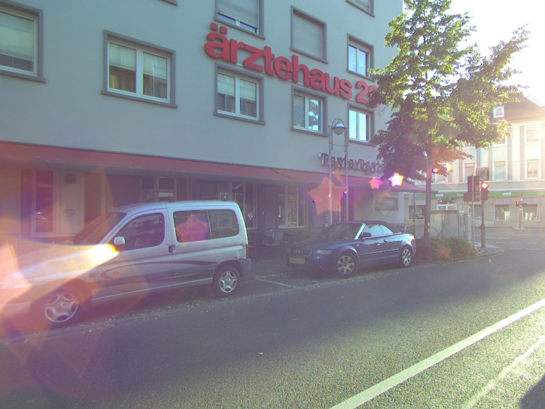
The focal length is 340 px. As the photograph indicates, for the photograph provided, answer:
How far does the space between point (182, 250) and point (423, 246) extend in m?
8.65

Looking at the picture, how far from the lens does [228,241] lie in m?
6.46

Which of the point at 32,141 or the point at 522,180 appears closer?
the point at 32,141

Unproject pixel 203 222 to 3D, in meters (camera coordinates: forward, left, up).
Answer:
(6.14, 1.25, -0.32)

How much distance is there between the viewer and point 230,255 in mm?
6473

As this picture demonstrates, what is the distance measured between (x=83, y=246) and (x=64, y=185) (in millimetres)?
4896

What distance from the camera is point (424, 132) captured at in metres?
12.7

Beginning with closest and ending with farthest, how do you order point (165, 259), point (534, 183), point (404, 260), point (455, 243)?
point (165, 259)
point (404, 260)
point (455, 243)
point (534, 183)

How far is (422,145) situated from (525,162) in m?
30.8

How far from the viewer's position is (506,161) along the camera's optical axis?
36854 millimetres

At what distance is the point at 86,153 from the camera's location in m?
8.38

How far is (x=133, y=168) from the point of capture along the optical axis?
7.86 m

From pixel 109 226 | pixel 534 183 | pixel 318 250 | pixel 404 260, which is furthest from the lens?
pixel 534 183

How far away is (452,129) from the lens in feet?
36.9

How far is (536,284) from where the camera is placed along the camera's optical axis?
6.89 m

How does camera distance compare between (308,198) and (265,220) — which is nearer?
(265,220)

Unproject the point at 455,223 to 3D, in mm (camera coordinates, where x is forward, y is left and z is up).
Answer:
(13767, -7490, -753)

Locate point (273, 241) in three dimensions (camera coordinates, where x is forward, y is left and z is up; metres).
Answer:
(11.50, -0.05, -1.21)

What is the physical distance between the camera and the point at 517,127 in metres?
36.4

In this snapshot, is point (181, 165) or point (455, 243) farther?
point (455, 243)

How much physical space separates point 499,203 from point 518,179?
5485mm

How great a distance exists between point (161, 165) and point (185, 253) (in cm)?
348

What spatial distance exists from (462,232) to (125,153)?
13.0 m
